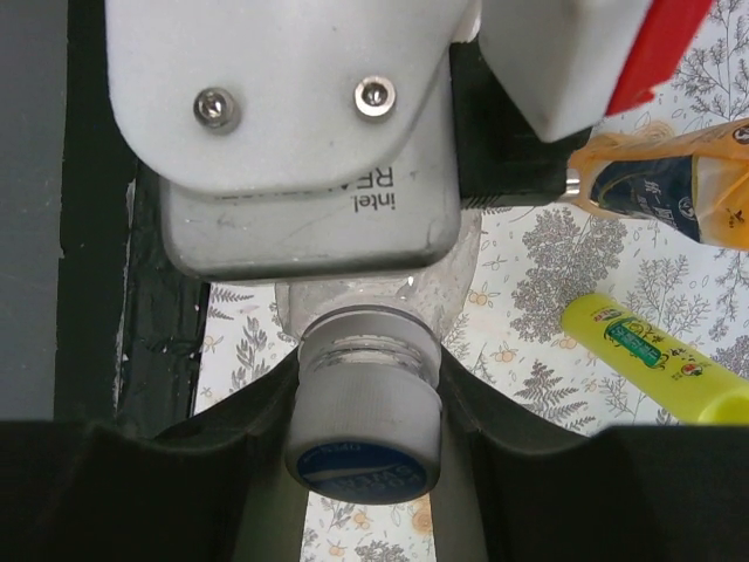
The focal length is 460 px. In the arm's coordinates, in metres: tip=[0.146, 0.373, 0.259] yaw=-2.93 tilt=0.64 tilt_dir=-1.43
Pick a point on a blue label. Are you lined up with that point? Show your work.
Blue label: pixel (357, 473)
Spot straight below the gripper: (370, 345)
Error right in the image ~ -0.005 m
Error up in the image ~ -0.001 m
Image right, in the arm's axes = (cos(yaw), sin(yaw)) = (cos(-2.93), sin(-2.93)) = (-0.978, -0.210)
Image up, in the arm's axes = (-sin(yaw), cos(yaw)) = (0.210, -0.978)
Move = error right * image right + error up * image up = -0.005 * (-0.978, -0.210) + (-0.001) * (0.210, -0.978) = (0.005, 0.002) m
New position = tip + move = (0.146, 0.373) + (0.005, 0.002) = (0.151, 0.375) m
Length of the move = sqrt(0.005**2 + 0.002**2) = 0.005 m
Lined up (within 0.02 m)? 0.005 < 0.02, so yes
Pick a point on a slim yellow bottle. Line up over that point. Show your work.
Slim yellow bottle: pixel (682, 379)
Spot straight below the gripper: (370, 345)
Error right in the image ~ 0.190 m
Error up in the image ~ -0.063 m
Image right, in the arm's axes = (cos(yaw), sin(yaw)) = (cos(-2.93), sin(-2.93)) = (-0.978, -0.210)
Image up, in the arm's axes = (-sin(yaw), cos(yaw)) = (0.210, -0.978)
Move = error right * image right + error up * image up = 0.190 * (-0.978, -0.210) + (-0.063) * (0.210, -0.978) = (-0.199, 0.022) m
New position = tip + move = (0.146, 0.373) + (-0.199, 0.022) = (-0.053, 0.395) m
Length of the move = sqrt((-0.199)**2 + 0.022**2) = 0.200 m
Lined up to begin with (within 0.02 m)? 0.200 >= 0.02, so no
